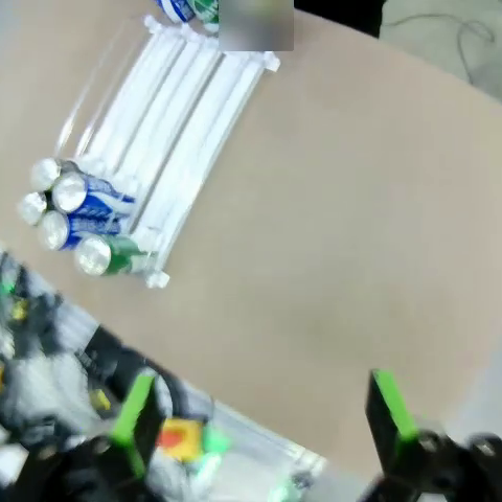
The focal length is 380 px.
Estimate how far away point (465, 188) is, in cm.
48.1
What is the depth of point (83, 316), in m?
0.753
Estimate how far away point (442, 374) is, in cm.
49.4
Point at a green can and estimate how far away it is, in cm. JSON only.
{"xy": [100, 255], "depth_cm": 42.1}
